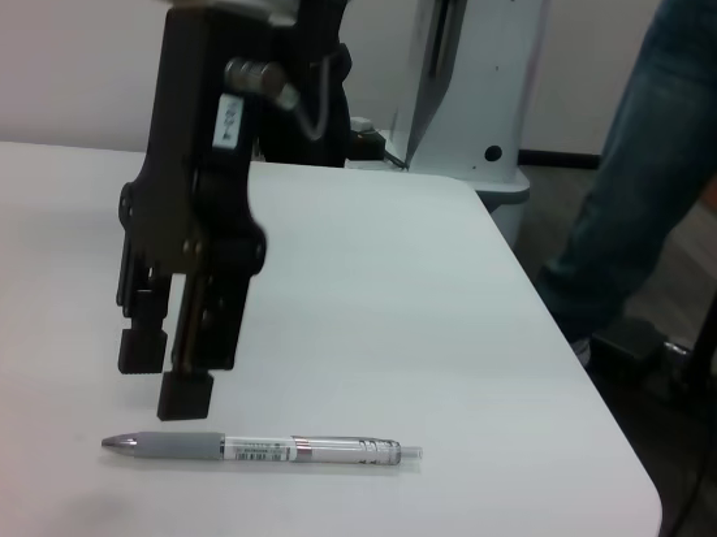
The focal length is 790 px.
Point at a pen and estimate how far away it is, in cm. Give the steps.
Location: (260, 449)
Opposite edges: (102, 443), (420, 453)
Span in pixels = sqrt((420 - 102)^2 + (453 - 443)^2) = 318 px
Real span: about 15.3 cm
Distance from the camera = focal length * real span / span in pixels = 790 * 15.3 / 318 = 38.0 cm
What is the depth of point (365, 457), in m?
0.383
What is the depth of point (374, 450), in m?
0.386
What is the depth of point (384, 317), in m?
0.498
